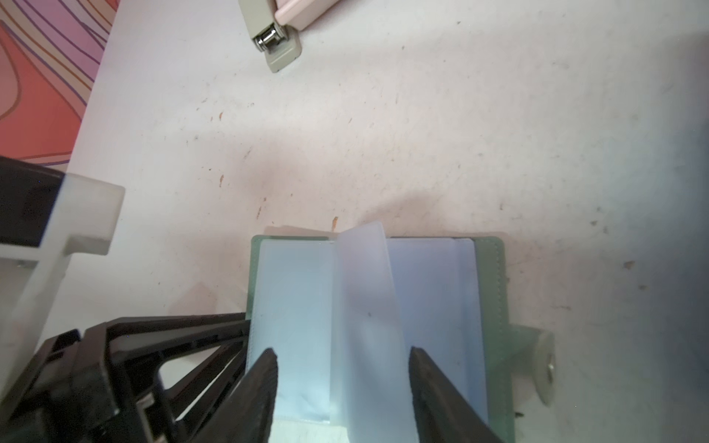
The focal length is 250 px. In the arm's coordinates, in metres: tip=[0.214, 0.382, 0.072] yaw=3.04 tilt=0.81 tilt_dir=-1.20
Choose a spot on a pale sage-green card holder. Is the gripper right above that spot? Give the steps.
Pale sage-green card holder: pixel (493, 291)
Going straight down, the gripper lands at: (379, 334)
Offset right in the image ≈ 0.060 m
Offset up in the image ≈ 0.023 m
Image right, in the arm's axes = (cos(yaw), sin(yaw)) = (cos(3.04), sin(3.04)) = (-0.995, 0.101)
Image up, in the arm's axes = (-sin(yaw), cos(yaw)) = (-0.101, -0.995)
Move = offset right × image right + offset up × image up = 0.060 × (-0.995, 0.101) + 0.023 × (-0.101, -0.995) = (-0.062, -0.017) m
Target = tip + move = (0.214, 0.382) + (-0.062, -0.017) = (0.152, 0.365) m
Length of the move = √((-0.062)² + (-0.017)²) = 0.064 m
Lined up (within 0.02 m)? 0.064 ≥ 0.02, so no
